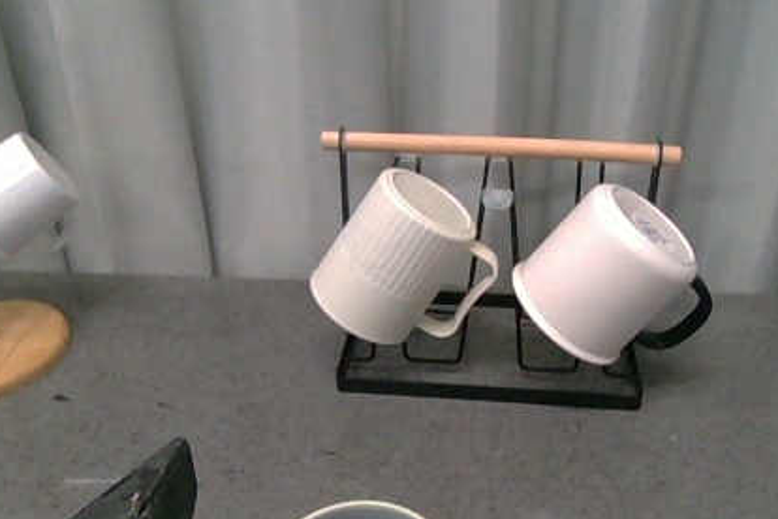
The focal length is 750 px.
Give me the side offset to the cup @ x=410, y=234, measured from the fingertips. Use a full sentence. The left/right displacement of the cup @ x=410, y=234 relative to the tool tip is 1.9 cm left.
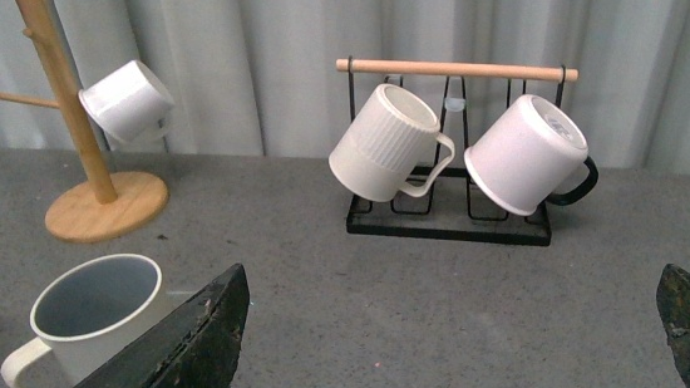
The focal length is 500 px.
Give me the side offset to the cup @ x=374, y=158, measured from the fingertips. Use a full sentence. The left/right displacement of the cup @ x=374, y=158 relative to the tool tip is 3.6 cm left.
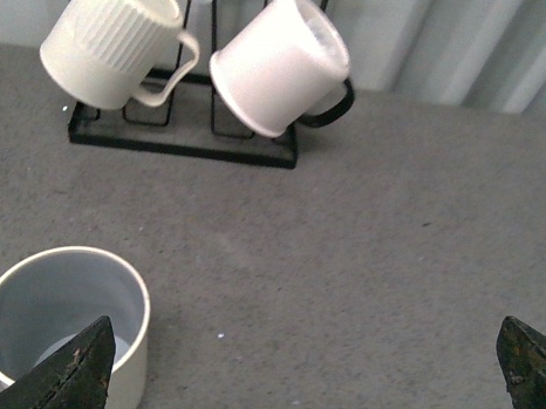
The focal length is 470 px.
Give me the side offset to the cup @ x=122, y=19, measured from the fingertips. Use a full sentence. The left/right displacement of the cup @ x=122, y=19 relative to the tool tip is 11.0 cm left.
